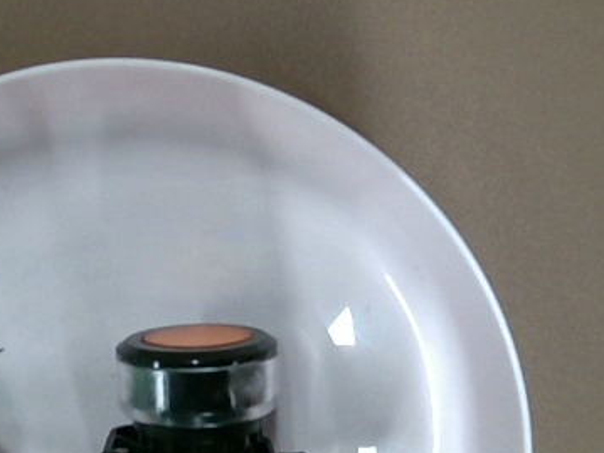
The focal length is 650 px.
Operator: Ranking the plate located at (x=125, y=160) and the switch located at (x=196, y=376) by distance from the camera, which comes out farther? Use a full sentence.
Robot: Checking the plate located at (x=125, y=160) against the switch located at (x=196, y=376), the farther from the camera turns out to be the plate.
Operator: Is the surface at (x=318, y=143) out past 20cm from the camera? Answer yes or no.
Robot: No
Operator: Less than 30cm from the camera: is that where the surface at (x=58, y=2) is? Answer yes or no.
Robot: Yes
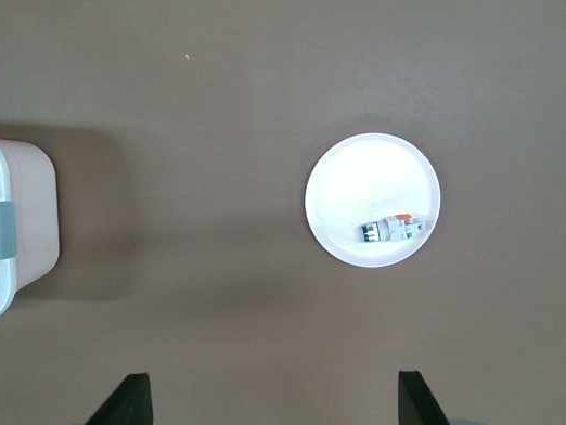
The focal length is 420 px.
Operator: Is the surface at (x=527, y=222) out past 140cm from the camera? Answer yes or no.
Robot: No
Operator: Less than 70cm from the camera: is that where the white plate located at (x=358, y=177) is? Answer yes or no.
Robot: Yes
